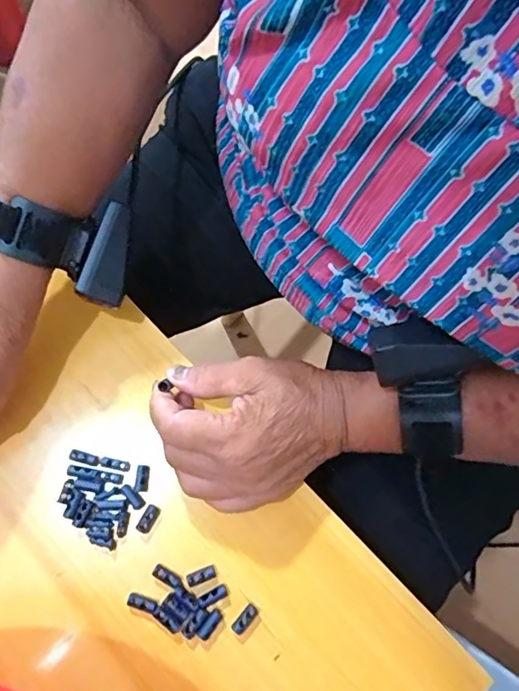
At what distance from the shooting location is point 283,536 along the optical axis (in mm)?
345

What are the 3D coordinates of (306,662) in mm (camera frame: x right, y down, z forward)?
(29, 200, 325)

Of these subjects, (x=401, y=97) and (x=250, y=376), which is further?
(x=250, y=376)

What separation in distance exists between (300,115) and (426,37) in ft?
0.217

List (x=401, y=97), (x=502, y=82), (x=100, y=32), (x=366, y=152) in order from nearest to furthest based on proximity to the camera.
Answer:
1. (x=502, y=82)
2. (x=401, y=97)
3. (x=366, y=152)
4. (x=100, y=32)

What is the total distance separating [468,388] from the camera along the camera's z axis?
0.306m

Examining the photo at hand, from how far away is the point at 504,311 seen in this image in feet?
0.797

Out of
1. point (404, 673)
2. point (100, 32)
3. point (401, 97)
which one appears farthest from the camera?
point (404, 673)

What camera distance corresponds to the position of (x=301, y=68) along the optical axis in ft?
0.751

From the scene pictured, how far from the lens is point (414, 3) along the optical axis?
0.614 feet

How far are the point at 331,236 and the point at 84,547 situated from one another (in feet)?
0.832

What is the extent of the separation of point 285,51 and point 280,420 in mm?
194

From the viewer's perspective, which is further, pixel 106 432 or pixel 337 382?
pixel 106 432

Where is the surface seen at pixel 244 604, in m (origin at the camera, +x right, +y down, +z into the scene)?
(-0.009, 0.167, 0.332)

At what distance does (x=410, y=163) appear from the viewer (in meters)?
0.230

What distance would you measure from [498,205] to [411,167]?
4.1cm

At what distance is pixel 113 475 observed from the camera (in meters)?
0.354

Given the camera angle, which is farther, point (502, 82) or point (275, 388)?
point (275, 388)

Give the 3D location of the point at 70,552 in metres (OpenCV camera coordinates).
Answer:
(-0.125, 0.136, 0.341)

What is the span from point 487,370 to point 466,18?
189mm

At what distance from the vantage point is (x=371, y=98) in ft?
0.707

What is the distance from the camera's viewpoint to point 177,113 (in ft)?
1.388

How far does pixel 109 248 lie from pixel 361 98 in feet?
0.663
